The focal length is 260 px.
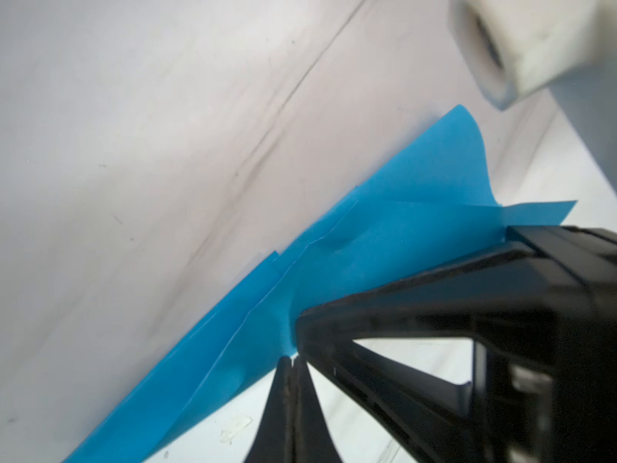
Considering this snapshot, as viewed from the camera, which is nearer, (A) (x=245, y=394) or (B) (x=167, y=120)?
(B) (x=167, y=120)

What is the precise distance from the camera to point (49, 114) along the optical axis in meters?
0.065

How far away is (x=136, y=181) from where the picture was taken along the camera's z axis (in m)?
0.076

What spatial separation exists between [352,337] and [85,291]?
8.6 cm

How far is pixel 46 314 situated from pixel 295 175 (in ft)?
0.291

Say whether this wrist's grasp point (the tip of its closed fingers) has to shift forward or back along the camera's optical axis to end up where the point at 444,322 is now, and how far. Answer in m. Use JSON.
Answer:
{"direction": "back", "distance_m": 0.026}

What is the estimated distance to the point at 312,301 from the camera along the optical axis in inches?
4.28

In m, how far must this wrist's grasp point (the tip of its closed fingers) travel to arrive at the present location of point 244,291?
0.033

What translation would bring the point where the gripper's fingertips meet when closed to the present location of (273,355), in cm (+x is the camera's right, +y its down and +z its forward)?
(-0.7, -0.2, 1.0)

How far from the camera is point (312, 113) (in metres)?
0.097

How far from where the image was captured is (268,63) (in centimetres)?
8.7

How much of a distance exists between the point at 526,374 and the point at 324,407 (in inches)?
3.46

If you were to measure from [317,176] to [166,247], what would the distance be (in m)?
0.060

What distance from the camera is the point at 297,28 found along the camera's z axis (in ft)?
0.294

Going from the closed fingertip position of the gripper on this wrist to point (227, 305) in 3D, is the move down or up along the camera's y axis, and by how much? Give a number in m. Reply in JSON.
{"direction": "up", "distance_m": 0.023}

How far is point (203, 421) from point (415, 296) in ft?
0.296

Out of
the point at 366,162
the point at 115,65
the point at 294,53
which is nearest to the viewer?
the point at 115,65

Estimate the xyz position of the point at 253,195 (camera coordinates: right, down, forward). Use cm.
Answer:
(-2.0, -1.2, 9.3)

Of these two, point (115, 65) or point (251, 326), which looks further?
point (251, 326)

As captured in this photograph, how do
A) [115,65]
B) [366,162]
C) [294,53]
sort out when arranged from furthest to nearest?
[366,162], [294,53], [115,65]

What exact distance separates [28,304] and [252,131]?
8.3cm

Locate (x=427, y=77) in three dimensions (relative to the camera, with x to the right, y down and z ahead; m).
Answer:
(0.052, -0.064, 0.117)

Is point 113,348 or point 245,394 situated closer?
point 113,348

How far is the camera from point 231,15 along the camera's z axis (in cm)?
8.0

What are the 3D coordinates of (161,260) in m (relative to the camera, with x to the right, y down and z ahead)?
(-0.049, 0.009, 0.083)

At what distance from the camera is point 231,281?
94mm

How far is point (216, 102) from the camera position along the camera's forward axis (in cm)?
8.2
